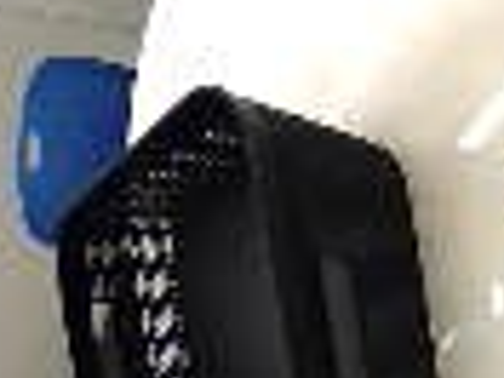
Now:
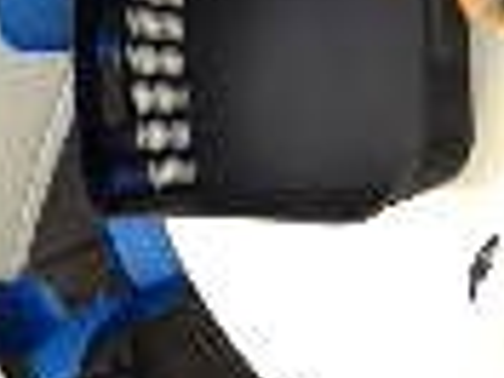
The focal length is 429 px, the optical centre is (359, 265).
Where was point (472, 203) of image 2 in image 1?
out of view
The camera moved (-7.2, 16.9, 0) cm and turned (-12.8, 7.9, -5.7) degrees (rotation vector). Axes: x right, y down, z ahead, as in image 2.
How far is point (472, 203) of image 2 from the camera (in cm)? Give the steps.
Match in image 1: out of view, so can't triangulate
Estimated depth ≈ 32.0 cm
